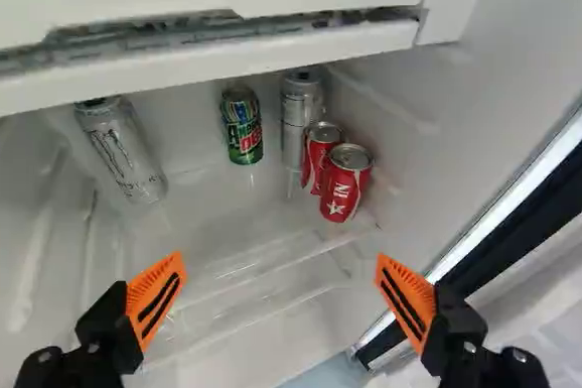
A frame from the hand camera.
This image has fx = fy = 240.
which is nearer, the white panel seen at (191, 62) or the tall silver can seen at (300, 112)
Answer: The white panel is in front.
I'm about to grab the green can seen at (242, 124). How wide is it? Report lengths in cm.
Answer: Something like 6.1 centimetres.
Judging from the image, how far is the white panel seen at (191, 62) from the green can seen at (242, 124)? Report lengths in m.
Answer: The distance is about 0.263 metres.
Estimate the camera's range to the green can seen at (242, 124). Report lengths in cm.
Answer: I'd estimate 38.3 centimetres.
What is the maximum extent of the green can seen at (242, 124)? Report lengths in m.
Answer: Around 0.126 metres long.
